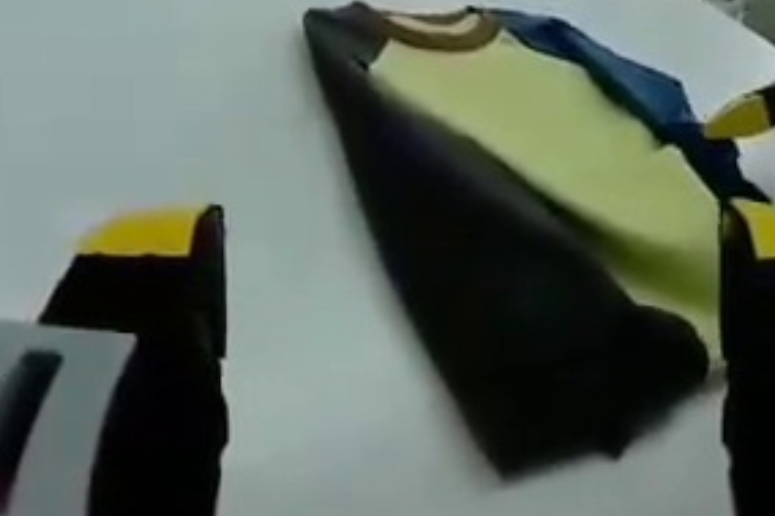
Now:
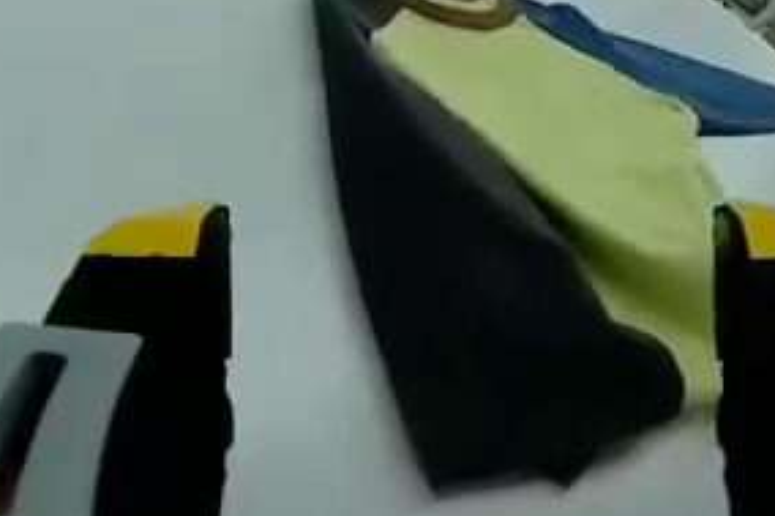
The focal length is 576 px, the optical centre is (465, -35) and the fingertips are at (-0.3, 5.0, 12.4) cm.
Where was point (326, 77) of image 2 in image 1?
[333, 111]
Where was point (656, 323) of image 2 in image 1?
[675, 302]
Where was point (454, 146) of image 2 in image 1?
[462, 162]
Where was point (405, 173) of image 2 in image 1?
[422, 192]
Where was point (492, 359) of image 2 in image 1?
[529, 349]
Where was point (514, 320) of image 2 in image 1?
[544, 313]
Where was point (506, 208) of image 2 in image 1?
[520, 215]
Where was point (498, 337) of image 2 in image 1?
[531, 329]
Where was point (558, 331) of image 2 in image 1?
[583, 319]
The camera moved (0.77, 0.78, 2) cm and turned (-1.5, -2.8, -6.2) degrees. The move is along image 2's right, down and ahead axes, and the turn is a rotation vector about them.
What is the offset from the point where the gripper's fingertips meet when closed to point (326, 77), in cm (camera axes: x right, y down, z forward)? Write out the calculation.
In image 1: (333, 111)
Lens distortion: too large to triangulate
Estimated depth: about 29.2 cm
Right of the camera: about -7.3 cm
Down from the camera: about 5.9 cm
From the fingertips = (right, down, depth) - fingertips = (-7.3, 5.9, 29.2) - (-0.3, 5.0, 12.4) = (-7.0, 0.9, 16.8) cm
Between the fingers? no
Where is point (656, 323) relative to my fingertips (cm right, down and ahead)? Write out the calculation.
In image 1: (675, 302)
Lens distortion: too large to triangulate
Estimated depth: about 22.2 cm
Right of the camera: about 9.0 cm
Down from the camera: about 16.8 cm
From the fingertips = (right, down, depth) - fingertips = (9.0, 16.8, 22.2) - (-0.3, 5.0, 12.4) = (9.3, 11.8, 9.8) cm
Between the fingers? no
